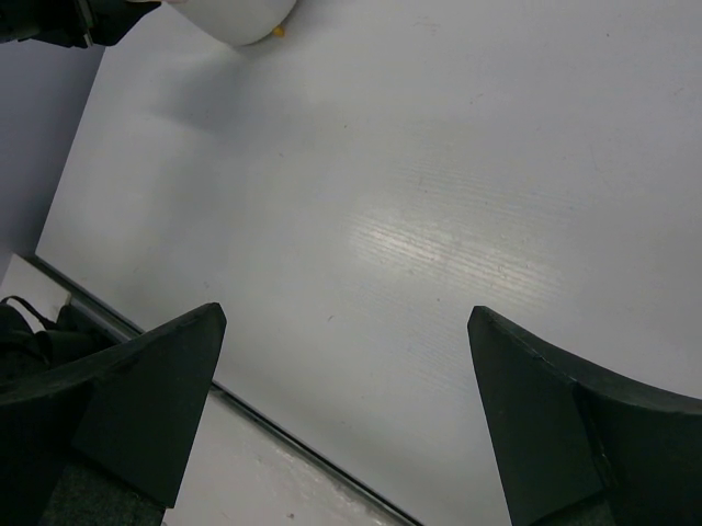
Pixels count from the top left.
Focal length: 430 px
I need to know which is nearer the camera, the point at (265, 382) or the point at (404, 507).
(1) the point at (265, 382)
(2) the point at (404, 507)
2

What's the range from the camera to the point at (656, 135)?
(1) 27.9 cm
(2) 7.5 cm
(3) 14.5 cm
1

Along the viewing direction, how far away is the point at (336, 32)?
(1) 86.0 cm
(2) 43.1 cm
2

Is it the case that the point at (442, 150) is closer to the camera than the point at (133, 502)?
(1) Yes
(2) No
2

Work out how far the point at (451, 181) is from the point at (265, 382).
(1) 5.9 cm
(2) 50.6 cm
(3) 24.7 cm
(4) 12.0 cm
3

